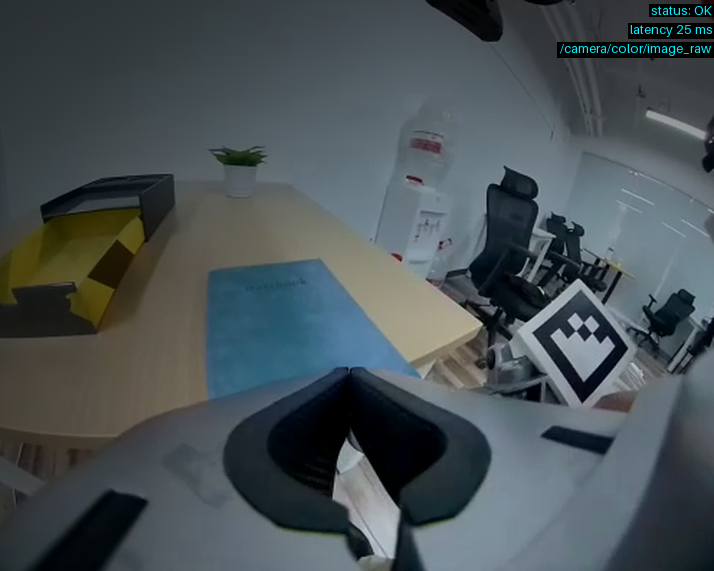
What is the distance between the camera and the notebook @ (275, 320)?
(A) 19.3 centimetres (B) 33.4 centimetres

A

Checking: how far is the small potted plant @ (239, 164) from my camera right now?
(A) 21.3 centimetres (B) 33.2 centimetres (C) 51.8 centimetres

C

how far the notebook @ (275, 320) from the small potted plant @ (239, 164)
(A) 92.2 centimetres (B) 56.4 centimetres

B

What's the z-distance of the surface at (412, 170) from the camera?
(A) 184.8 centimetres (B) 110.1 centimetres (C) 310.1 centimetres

B

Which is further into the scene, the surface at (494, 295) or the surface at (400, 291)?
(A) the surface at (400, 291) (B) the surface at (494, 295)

B

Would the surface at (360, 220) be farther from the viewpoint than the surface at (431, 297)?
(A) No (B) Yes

B

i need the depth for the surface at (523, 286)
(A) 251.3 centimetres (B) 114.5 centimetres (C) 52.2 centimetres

B

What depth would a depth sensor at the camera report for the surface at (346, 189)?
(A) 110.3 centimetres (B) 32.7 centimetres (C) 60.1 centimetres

A

